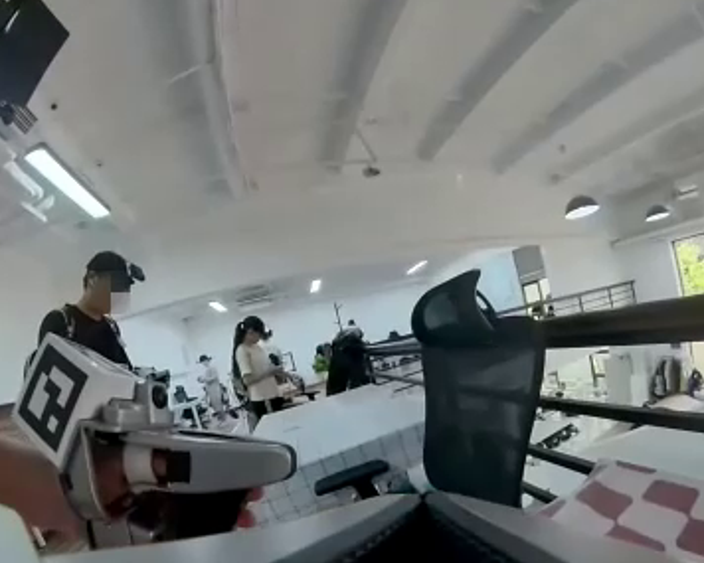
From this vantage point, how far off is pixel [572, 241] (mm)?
Maybe 4694 millimetres.
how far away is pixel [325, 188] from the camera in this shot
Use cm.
439.7 centimetres, roughly.
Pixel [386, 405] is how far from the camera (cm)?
131.1 centimetres.
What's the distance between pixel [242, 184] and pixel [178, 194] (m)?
It's about 0.858 metres.
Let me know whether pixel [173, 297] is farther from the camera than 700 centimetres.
no
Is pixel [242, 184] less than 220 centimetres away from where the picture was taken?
no
